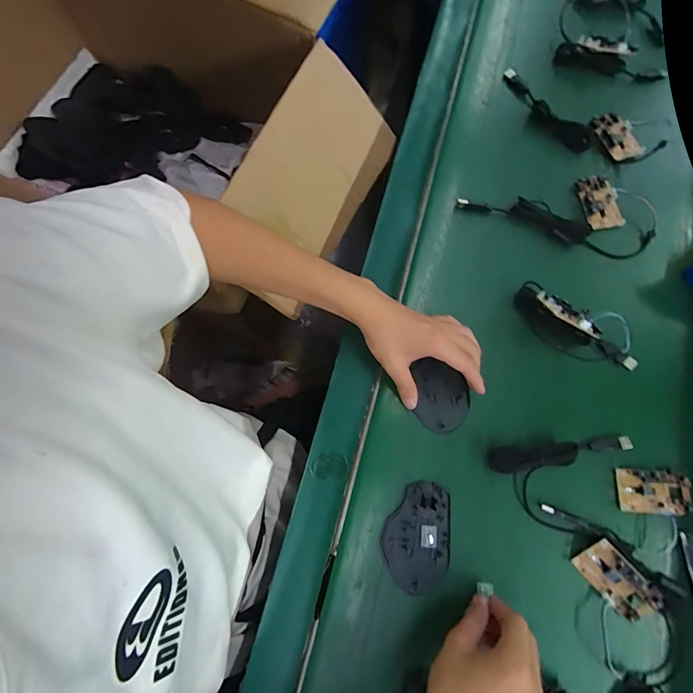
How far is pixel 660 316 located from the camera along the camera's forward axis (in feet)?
1.588

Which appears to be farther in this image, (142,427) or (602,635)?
(602,635)

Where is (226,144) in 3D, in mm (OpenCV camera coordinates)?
(-233, -393, 708)

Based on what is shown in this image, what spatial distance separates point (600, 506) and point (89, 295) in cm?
52.8

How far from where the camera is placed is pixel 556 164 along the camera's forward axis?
1.754 ft

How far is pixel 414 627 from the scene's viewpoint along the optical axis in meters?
0.379

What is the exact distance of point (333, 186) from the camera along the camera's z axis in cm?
54.5

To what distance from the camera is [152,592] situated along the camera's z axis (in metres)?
0.236

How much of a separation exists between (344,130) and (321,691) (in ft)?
2.232

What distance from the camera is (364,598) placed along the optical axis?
15.29 inches

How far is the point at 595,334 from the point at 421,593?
0.359 m

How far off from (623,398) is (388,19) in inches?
56.74

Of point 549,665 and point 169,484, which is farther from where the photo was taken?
point 549,665

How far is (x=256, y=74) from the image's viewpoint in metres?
0.616

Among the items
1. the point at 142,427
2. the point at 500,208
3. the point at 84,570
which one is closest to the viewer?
the point at 84,570

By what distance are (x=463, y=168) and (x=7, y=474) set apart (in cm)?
57.4

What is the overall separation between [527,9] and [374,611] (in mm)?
922

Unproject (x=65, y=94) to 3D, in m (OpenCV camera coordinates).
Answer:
(-0.544, -0.487, 0.704)

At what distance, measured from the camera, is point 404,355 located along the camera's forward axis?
15.81 inches

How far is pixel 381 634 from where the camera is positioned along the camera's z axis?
378 millimetres

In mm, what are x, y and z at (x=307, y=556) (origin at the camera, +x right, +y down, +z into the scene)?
(-42, 229, 397)

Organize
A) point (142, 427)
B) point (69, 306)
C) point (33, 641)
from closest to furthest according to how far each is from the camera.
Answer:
point (33, 641)
point (69, 306)
point (142, 427)

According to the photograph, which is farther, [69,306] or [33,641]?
[69,306]
